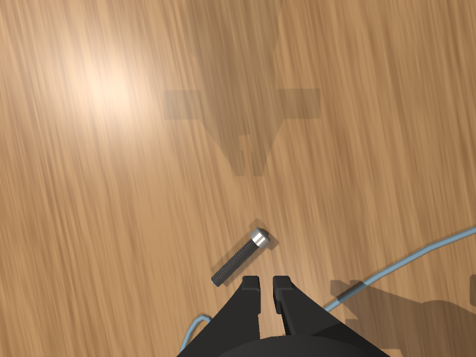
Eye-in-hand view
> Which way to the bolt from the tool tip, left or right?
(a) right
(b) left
b
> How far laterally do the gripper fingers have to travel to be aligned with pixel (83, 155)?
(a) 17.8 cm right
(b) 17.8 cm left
b
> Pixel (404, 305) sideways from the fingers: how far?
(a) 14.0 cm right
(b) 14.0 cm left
a
